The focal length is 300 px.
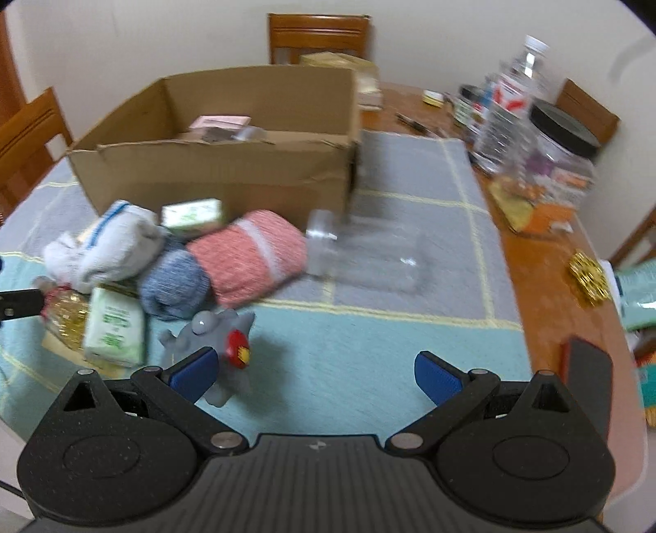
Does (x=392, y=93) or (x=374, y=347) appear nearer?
(x=374, y=347)

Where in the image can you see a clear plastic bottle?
(365, 254)

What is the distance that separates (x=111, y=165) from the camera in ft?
0.72

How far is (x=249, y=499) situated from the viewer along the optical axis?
40mm

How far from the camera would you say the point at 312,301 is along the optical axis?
0.806 ft

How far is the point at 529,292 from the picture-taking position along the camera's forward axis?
257mm

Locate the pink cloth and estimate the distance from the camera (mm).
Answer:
[250, 254], 228 mm

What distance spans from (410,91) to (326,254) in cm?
56.3

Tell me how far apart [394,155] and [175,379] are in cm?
38.4

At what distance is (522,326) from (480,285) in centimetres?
5.8

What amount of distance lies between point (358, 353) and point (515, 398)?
14.9 cm

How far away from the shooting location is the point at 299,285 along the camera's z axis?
0.833 ft

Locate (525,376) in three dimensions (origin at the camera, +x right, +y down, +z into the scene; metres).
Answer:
(0.173, 0.079, 0.203)

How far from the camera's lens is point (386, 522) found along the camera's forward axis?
1.38 inches

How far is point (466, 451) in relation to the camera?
49mm

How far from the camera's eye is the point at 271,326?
23.2 cm

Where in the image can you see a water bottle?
(513, 107)

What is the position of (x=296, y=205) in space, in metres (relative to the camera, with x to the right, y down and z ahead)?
(-0.018, -0.063, 0.248)

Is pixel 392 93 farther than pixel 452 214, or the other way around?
pixel 392 93

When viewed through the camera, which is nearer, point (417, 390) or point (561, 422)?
point (561, 422)
